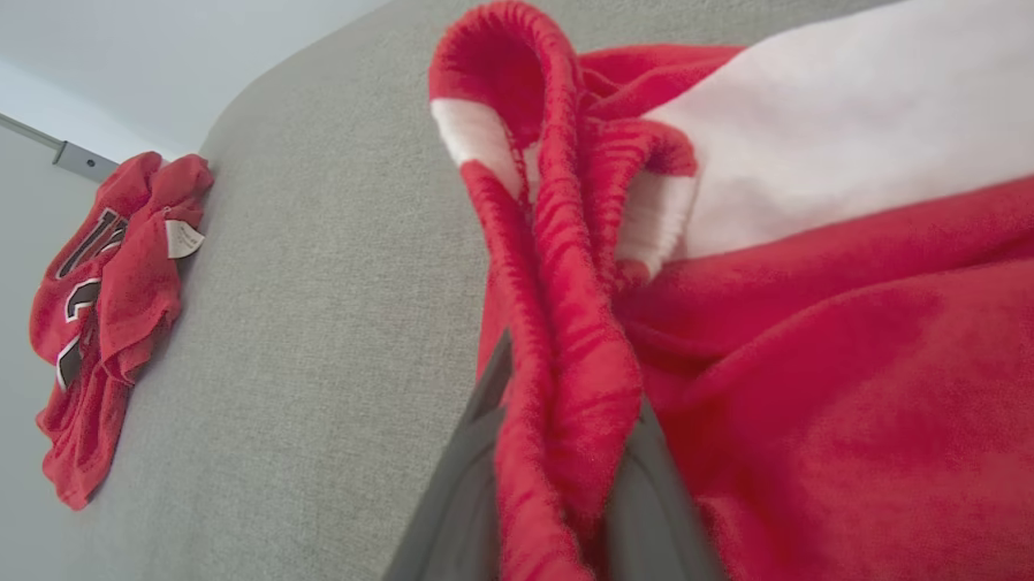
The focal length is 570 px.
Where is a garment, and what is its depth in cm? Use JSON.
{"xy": [103, 311], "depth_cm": 35.4}
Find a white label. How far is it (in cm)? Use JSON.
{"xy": [185, 236], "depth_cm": 40.0}
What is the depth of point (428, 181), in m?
0.244
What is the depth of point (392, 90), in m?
0.297
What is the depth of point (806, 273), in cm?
11.8
